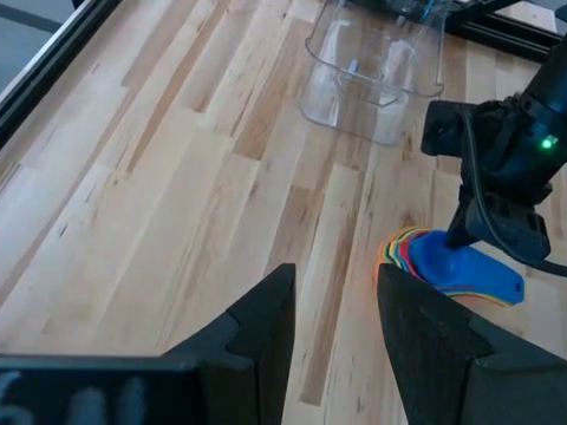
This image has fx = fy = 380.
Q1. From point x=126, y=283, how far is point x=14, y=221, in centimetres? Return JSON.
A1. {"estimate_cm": 13.4}

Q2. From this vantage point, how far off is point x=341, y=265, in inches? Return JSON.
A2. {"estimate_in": 16.9}

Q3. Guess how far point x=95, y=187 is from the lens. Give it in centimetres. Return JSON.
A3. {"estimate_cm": 43.5}

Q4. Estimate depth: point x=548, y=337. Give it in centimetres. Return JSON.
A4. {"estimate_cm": 41.9}

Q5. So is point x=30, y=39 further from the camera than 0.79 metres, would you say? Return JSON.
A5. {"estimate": true}

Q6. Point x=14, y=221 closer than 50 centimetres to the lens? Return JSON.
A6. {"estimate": true}

